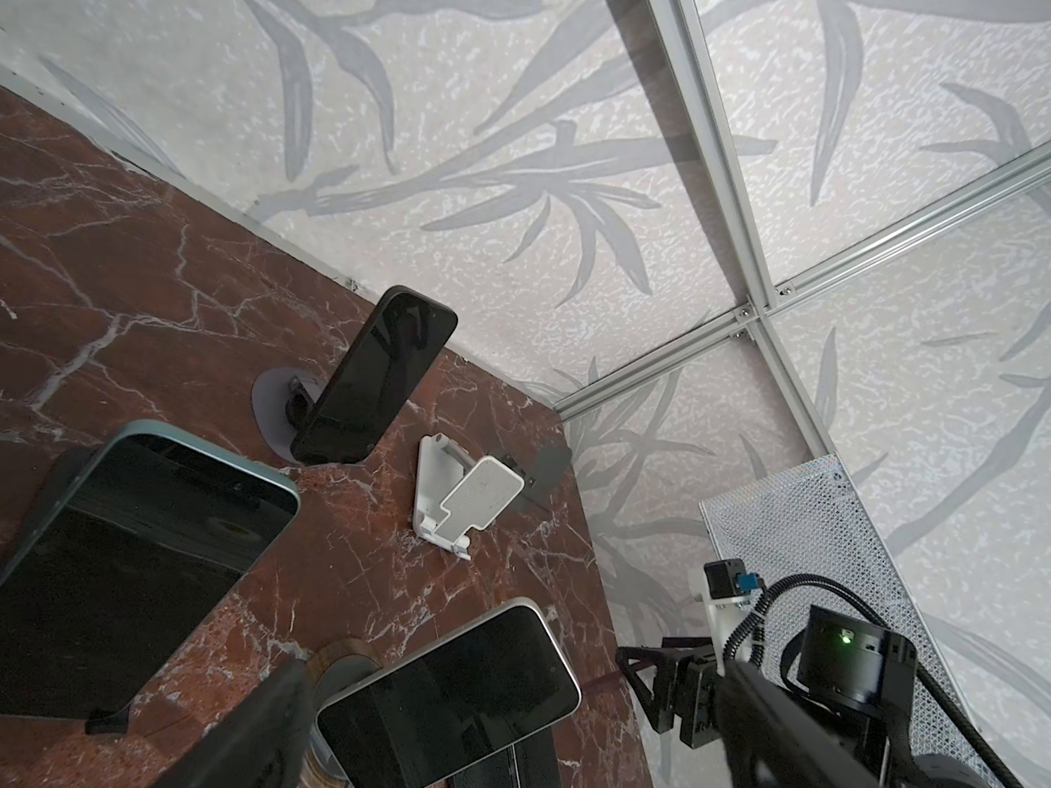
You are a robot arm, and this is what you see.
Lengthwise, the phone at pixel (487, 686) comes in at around 6 in.
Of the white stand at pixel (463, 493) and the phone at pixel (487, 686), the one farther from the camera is the white stand.
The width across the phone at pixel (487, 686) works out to 3 in.
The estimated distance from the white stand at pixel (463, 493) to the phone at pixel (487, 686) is 8 in.
